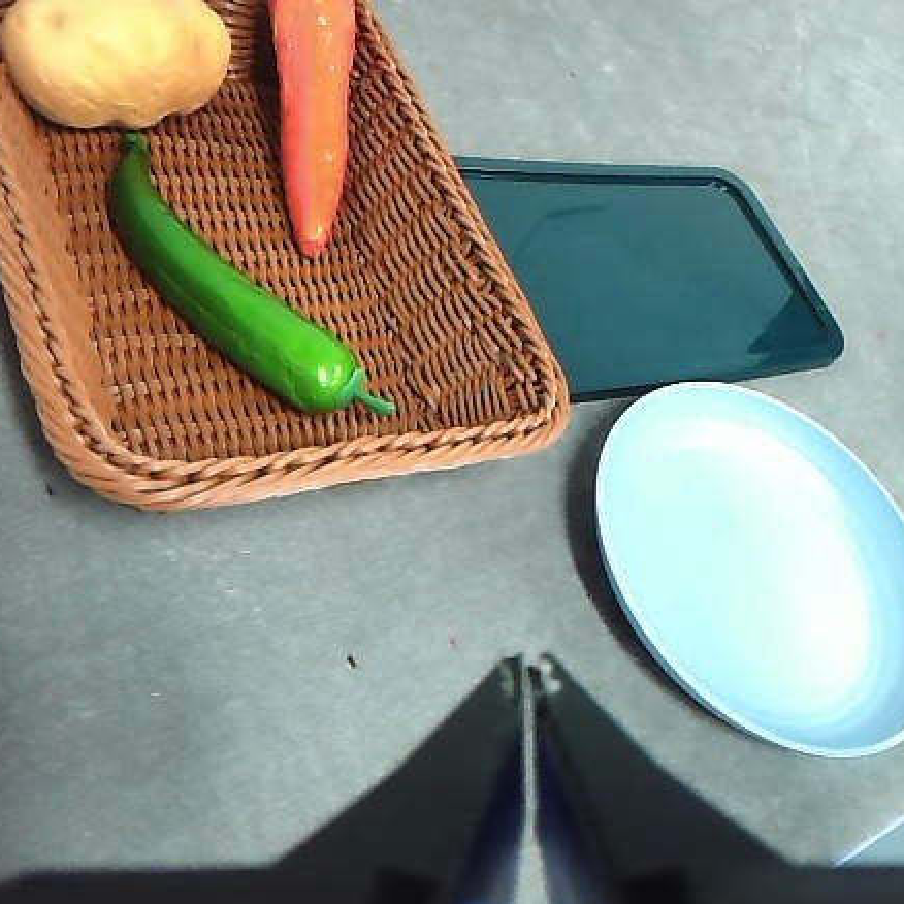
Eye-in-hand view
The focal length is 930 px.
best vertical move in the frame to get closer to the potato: up
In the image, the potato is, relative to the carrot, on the left.
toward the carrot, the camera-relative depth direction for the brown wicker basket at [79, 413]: farther
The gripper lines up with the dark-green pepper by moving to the left.
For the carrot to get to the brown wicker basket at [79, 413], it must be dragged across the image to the left.
